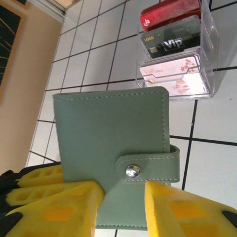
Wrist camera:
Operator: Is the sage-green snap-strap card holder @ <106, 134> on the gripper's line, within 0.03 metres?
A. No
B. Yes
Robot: B
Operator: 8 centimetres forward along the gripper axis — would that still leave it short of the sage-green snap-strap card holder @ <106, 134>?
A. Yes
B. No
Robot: B
